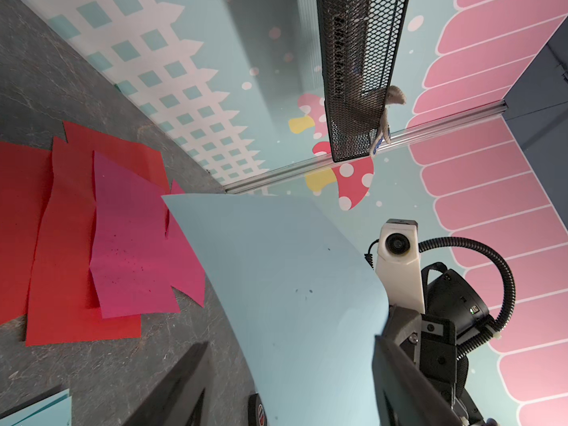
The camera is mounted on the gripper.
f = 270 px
- A crop window starts centred on the image; to bring it closer to the light blue paper at (5, 423), should it slide left or right?
- Left.
- If you stood beside the camera facing the same way as the lens, which side is the light blue paper at (5, 423) on, left or right?
- Left.
